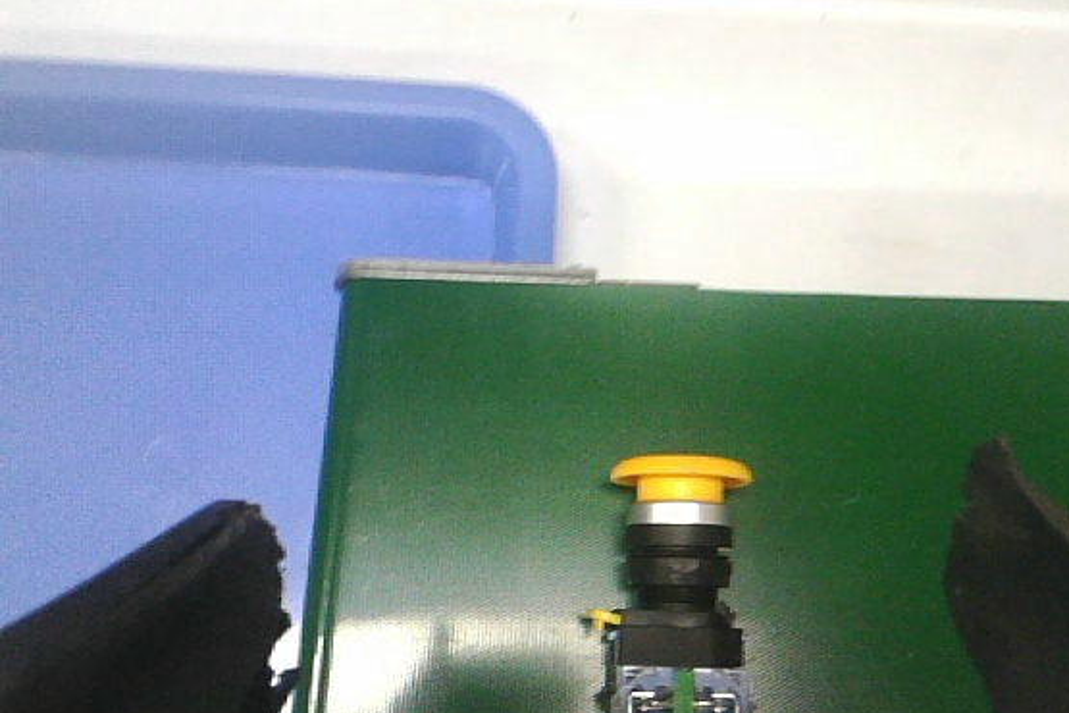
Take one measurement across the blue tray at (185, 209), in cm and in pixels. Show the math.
Physical size ≈ 15.5 cm
Edges: (278, 78), (278, 527)
Size in pixels = 527 - 78 = 449 px
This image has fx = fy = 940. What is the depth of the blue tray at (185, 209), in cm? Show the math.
Distance = focal length * physical size / size in pixels = 940 * 15.5 / 449 = 32.4 cm
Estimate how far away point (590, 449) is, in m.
0.27
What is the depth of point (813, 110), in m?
0.39
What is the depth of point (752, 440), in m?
0.28
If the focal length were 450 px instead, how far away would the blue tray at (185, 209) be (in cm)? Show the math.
Distance = focal length * physical size / size in pixels = 450 * 15.5 / 449 = 15.5 cm
